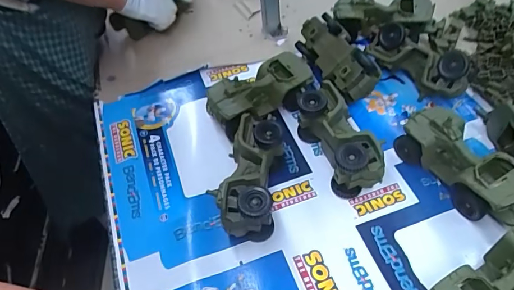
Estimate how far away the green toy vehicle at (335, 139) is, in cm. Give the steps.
Edges: (308, 90), (369, 188)
Physical span ≈ 17.3 cm
Span in pixels = √((369 − 308)² + (188 − 90)²) = 115 px
Focal length ≈ 400 px
Distance from the camera = focal length × physical span / span in pixels = 400 × 17.3 / 115 = 60.2 cm
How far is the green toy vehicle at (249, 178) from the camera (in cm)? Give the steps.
Edges: (249, 113), (232, 236)
Physical span ≈ 17.9 cm
Span in pixels = √((249 − 232)² + (236 − 113)²) = 124 px
Distance from the camera = focal length × physical span / span in pixels = 400 × 17.9 / 124 = 57.7 cm
